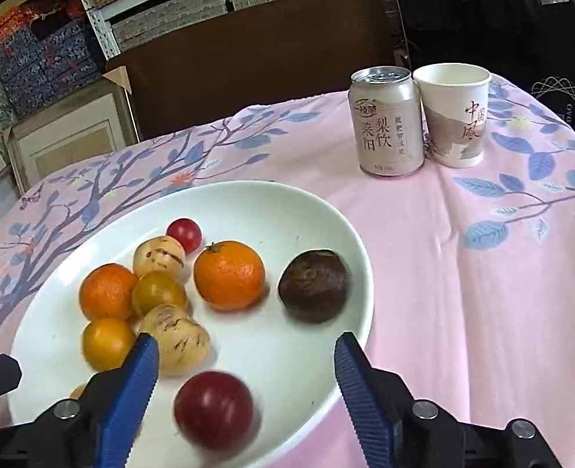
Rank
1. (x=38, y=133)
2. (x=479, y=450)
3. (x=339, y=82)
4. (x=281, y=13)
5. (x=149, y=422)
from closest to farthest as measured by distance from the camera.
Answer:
(x=479, y=450) < (x=149, y=422) < (x=281, y=13) < (x=339, y=82) < (x=38, y=133)

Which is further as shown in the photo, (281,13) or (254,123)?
(281,13)

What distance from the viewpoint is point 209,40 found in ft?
3.10

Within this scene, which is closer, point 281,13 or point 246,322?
point 246,322

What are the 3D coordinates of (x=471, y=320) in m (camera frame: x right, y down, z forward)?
(0.109, 0.049, 0.186)

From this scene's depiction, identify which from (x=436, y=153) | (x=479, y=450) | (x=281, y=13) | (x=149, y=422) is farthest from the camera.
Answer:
(x=281, y=13)

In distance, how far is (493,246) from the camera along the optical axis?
219 millimetres

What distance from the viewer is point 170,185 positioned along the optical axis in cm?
40.0

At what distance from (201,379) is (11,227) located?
0.52m

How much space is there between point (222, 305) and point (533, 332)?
0.19 m

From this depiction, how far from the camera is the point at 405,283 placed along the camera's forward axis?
0.22 meters

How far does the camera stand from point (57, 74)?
3.560ft

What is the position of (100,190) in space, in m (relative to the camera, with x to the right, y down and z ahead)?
(-0.256, -0.062, 0.444)

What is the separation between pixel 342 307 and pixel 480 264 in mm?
101

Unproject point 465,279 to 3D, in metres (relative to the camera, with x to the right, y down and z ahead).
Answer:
(0.115, 0.027, 0.208)

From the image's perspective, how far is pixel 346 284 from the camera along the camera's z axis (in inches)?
7.86

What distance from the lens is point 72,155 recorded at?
43.78 inches

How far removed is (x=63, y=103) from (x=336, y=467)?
1.38 metres

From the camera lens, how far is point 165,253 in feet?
0.79

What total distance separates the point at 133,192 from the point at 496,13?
1.00 metres

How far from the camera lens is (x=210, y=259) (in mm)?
215

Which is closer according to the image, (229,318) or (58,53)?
(229,318)

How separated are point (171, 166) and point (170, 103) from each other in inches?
28.83
